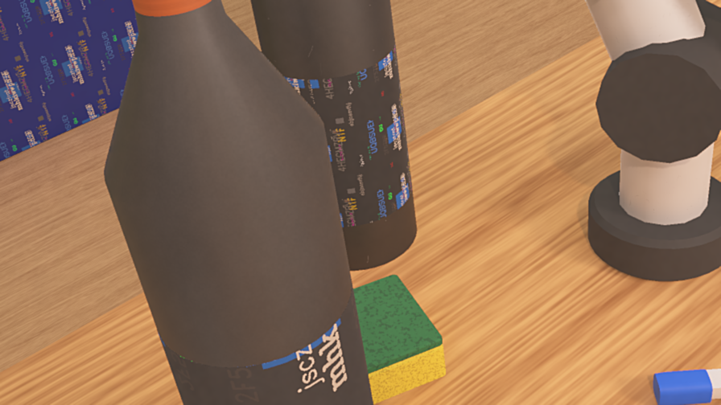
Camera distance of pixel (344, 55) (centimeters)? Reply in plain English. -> It's roughly 55.6 centimetres from the lens.
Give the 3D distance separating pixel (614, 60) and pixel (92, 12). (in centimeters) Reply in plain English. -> approx 187.5 centimetres
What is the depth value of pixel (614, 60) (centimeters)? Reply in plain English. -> That's 55.1 centimetres.
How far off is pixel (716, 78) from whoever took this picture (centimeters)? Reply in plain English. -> Roughly 51.5 centimetres.
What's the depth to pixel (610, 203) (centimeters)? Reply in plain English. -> Looks like 62.0 centimetres.
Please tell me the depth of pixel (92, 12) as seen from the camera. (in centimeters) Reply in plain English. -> Its depth is about 220.3 centimetres.
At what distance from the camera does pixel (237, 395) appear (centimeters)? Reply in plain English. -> Maybe 37.7 centimetres.
